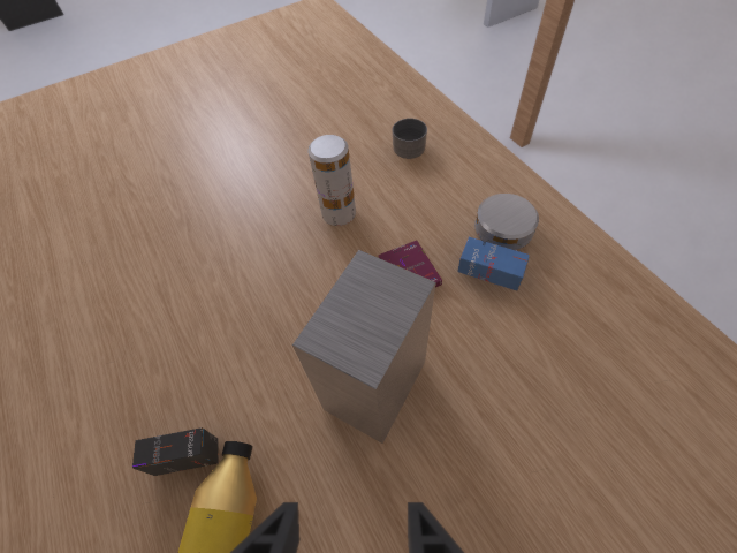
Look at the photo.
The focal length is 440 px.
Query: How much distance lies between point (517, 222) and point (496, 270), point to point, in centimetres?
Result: 8.6
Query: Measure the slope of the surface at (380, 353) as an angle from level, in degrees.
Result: 0
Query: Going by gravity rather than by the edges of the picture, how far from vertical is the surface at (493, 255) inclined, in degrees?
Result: 90
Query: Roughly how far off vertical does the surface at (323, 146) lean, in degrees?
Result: 90
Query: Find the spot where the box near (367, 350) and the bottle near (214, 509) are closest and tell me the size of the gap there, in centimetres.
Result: 8.4
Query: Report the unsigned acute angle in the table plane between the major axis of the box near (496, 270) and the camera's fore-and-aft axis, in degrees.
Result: 61
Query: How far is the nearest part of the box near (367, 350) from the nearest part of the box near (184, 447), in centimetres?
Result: 12.5
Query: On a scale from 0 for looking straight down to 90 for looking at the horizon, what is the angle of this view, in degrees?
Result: 33
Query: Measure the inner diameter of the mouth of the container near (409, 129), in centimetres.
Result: 5.5
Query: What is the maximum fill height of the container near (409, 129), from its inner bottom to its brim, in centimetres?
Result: 3.4
